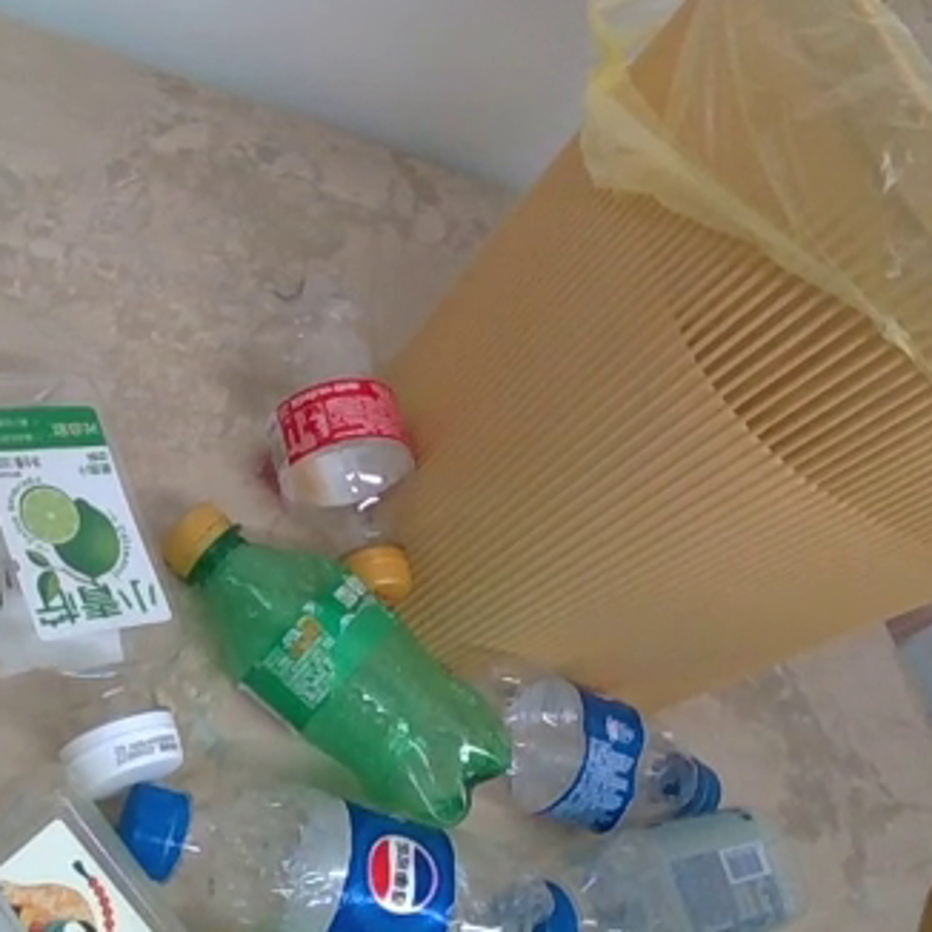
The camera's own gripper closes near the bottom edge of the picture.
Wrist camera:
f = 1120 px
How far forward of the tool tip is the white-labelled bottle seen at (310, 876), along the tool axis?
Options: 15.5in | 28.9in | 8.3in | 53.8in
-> 8.3in
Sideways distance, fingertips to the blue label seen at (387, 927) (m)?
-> 0.014m to the right
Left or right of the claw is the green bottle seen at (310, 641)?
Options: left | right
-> left
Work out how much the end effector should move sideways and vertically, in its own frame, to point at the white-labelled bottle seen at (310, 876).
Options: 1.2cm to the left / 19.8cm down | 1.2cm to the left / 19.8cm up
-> 1.2cm to the left / 19.8cm down
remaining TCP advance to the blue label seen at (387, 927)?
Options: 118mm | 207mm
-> 207mm
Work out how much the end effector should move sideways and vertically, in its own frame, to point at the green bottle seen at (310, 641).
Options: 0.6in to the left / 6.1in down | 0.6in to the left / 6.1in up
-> 0.6in to the left / 6.1in down
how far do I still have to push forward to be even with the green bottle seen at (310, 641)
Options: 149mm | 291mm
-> 291mm
